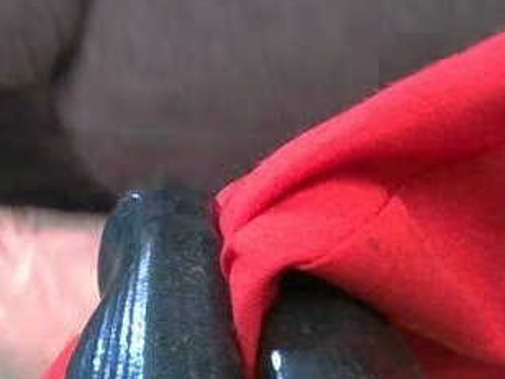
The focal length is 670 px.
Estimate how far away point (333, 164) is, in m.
0.068
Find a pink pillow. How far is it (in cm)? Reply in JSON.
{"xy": [10, 269], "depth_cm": 56.7}
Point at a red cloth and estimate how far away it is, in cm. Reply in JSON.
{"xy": [502, 200], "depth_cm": 6.4}
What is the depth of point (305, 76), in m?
0.441
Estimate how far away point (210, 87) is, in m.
0.465
